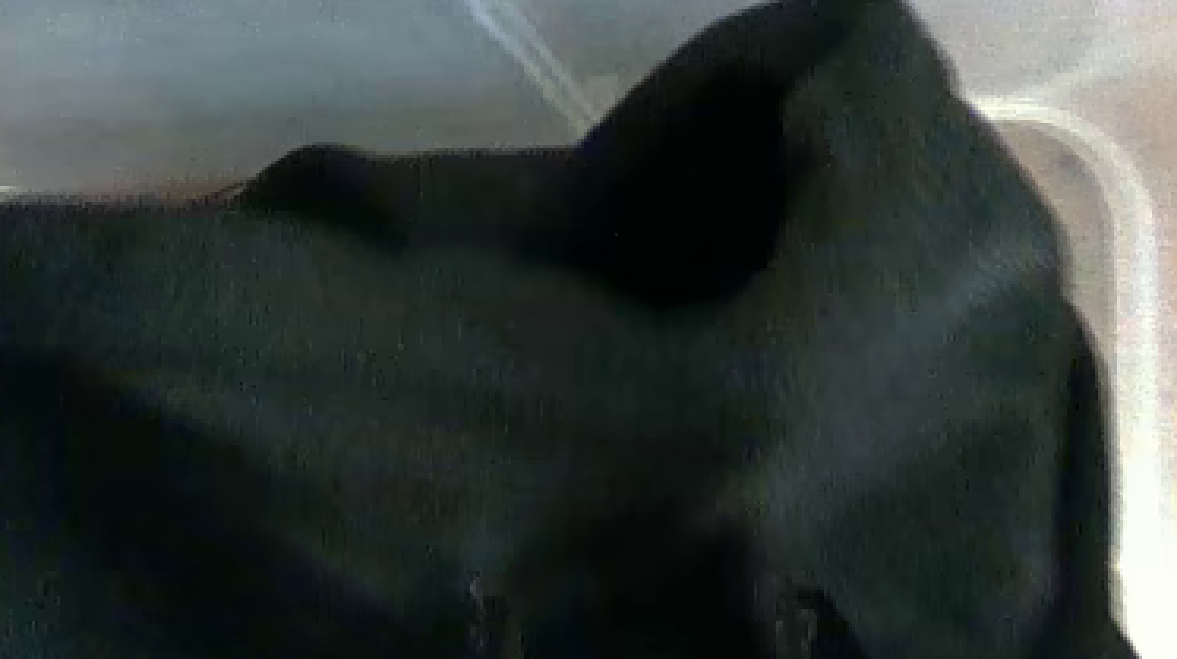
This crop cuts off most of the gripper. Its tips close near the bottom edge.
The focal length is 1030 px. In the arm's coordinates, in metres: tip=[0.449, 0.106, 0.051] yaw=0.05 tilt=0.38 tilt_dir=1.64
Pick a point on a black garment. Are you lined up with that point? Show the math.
Black garment: at (443, 499)
Going straight down, the gripper lands at: (609, 529)
Offset right in the image ≈ -0.022 m
Offset up in the image ≈ 0.004 m
Image right, in the arm's axes = (cos(yaw), sin(yaw)) = (cos(0.05), sin(0.05)) = (0.999, 0.050)
Image up, in the arm's axes = (-sin(yaw), cos(yaw)) = (-0.050, 0.999)
Move = offset right × image right + offset up × image up = -0.022 × (0.999, 0.050) + 0.004 × (-0.050, 0.999) = (-0.022, 0.003) m
Target = tip + move = (0.449, 0.106) + (-0.022, 0.003) = (0.427, 0.109) m
Distance to move = √((-0.022)² + 0.003²) = 0.022 m
Lined up (within 0.02 m)? 0.022 ≥ 0.02, so no
